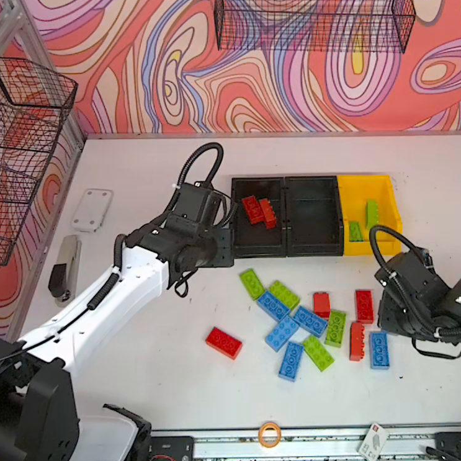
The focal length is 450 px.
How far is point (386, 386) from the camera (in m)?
0.833
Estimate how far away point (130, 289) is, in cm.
52.1
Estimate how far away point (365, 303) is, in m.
0.918
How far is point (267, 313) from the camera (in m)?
0.912
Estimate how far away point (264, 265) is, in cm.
97.3
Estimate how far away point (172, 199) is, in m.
0.677
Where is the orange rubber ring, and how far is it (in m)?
(269, 425), 0.772 m
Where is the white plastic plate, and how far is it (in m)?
(94, 205), 1.073 m
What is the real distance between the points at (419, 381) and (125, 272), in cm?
59.5
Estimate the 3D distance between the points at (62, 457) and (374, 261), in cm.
43.3
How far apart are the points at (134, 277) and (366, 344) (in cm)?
51.9
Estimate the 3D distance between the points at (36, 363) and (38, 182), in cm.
36.8
